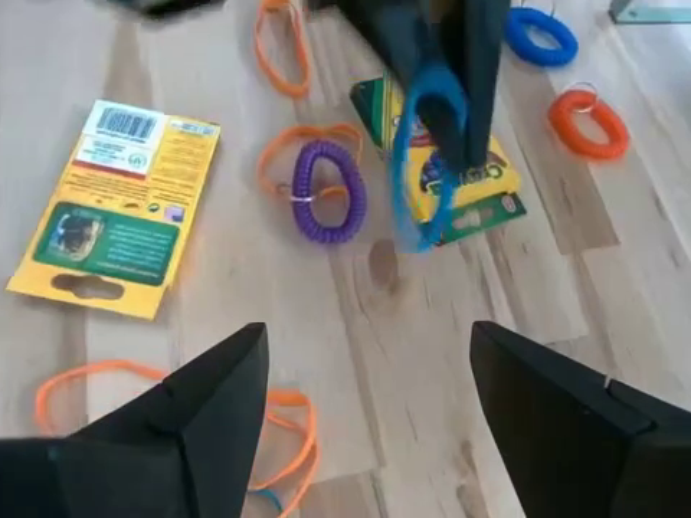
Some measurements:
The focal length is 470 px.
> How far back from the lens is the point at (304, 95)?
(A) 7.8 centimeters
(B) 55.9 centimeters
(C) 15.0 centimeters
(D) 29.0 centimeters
(D)
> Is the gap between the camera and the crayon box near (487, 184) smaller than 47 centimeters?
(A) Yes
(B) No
(A)
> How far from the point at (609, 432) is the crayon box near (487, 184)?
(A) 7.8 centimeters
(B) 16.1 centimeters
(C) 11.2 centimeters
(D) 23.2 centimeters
(D)
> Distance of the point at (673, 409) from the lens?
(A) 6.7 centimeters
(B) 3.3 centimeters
(A)
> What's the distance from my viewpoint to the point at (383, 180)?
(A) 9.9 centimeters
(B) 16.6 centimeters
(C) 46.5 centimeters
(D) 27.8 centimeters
(D)
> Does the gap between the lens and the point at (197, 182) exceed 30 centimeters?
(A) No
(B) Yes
(A)
